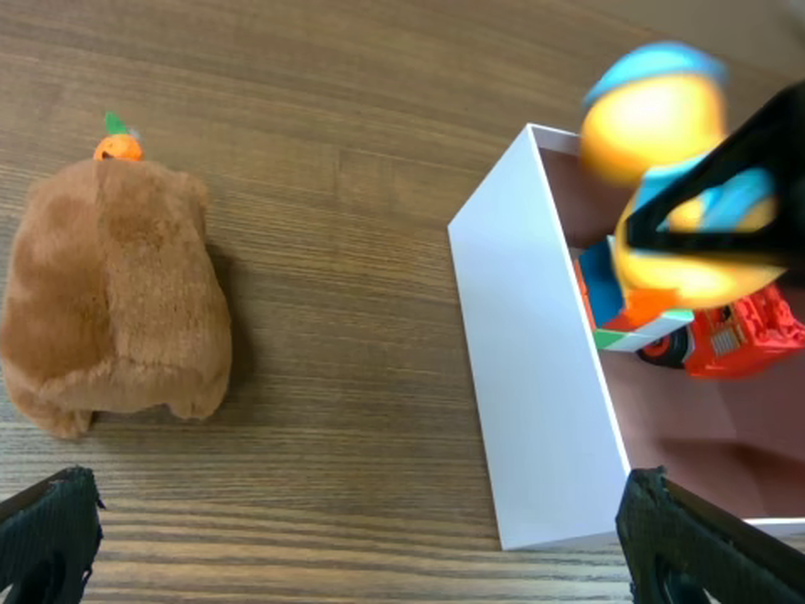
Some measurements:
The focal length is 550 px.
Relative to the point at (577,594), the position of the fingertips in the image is higher.
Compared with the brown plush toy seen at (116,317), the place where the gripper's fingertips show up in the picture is lower.
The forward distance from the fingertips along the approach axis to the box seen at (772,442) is 0.169m.
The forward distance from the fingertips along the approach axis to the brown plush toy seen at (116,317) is 0.083m.
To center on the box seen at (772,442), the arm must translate right.
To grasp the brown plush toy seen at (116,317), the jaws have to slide left.
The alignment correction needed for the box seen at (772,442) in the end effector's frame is 0.233m right and 0.132m down.
